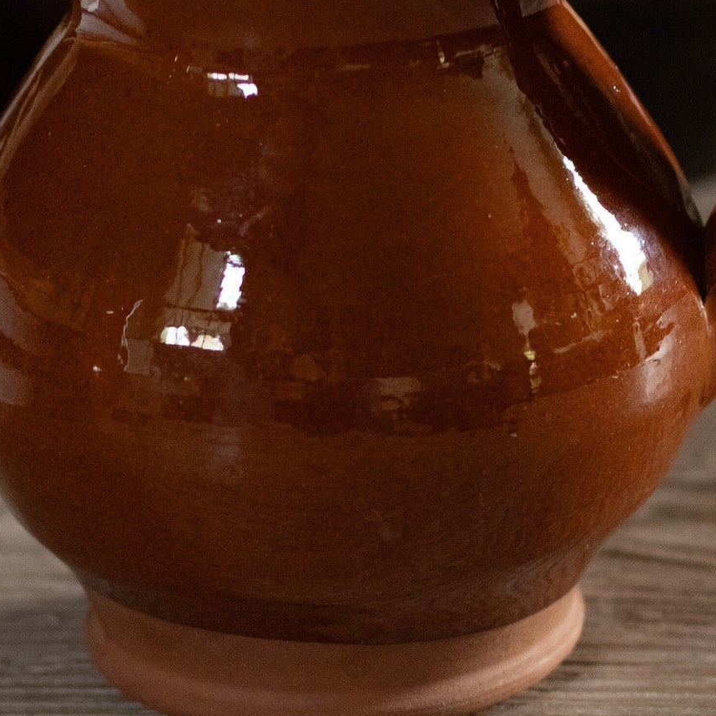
Where along the depth axis is the unglazed clay foot, counting from the camera? [centimeters] 50.2 cm.
If I'm looking through this camera, how far away is the brown glazed jug? [centimeters] 46.9 cm.
